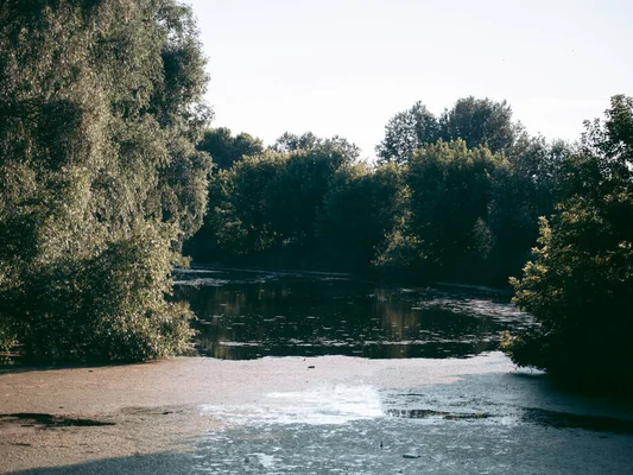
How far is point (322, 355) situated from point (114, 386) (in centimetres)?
1038

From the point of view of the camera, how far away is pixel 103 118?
2257 centimetres

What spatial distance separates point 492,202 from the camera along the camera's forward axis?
69.9m

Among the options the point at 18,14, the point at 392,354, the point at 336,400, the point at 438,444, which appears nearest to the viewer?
the point at 438,444

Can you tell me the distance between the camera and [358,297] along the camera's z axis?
5594cm

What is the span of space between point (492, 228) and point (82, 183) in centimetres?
5007

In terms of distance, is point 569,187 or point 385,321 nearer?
point 569,187

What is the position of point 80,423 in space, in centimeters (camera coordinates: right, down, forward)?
(-429, 338, 1490)

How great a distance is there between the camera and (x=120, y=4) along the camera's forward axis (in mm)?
23262

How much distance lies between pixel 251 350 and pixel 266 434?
616 inches

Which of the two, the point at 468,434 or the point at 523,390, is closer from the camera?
the point at 468,434

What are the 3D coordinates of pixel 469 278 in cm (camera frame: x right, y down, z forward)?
(1359, 364, 7282)

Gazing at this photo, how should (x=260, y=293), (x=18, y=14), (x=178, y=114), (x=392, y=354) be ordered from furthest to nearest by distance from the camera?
(x=260, y=293)
(x=178, y=114)
(x=392, y=354)
(x=18, y=14)

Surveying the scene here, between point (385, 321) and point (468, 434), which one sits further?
point (385, 321)

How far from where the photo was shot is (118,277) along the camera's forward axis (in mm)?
24089

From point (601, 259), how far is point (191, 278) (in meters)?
54.2

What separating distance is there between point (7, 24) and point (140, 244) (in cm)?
725

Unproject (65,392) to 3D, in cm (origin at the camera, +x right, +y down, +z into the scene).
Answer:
(-556, 344, 1821)

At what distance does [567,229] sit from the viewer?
820 inches

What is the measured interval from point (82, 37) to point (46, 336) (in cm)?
842

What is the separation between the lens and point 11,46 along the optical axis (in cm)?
2124

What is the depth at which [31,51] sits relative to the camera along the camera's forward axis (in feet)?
70.6

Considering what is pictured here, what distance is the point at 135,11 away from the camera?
2529 centimetres
